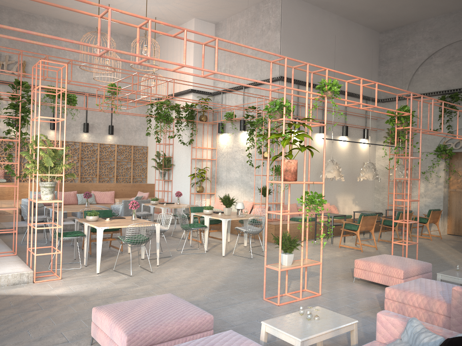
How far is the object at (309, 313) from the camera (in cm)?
399.5
